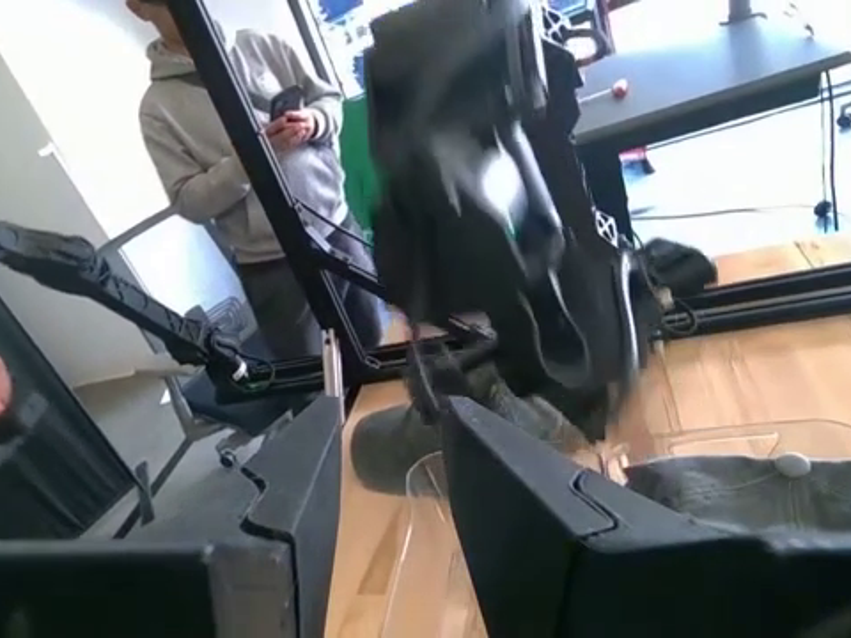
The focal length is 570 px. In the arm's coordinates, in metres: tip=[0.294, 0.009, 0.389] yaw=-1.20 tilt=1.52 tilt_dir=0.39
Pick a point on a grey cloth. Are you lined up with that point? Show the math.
Grey cloth: pixel (786, 493)
Spot straight below the gripper: below the image
Gap right in the image ≈ 0.157 m
Gap up in the image ≈ 0.152 m
Image right, in the arm's axes = (cos(yaw), sin(yaw)) = (cos(-1.20), sin(-1.20)) = (0.362, -0.932)
Image up, in the arm's axes = (-sin(yaw), cos(yaw)) = (0.932, 0.362)
Move = gap right × image right + gap up × image up = 0.157 × (0.362, -0.932) + 0.152 × (0.932, 0.362) = (0.198, -0.091) m
New position = tip + move = (0.294, 0.009) + (0.198, -0.091) = (0.492, -0.082) m
Length of the move = √(0.198² + (-0.091)²) = 0.218 m
Lined up (within 0.02 m)? 0.218 ≥ 0.02, so no
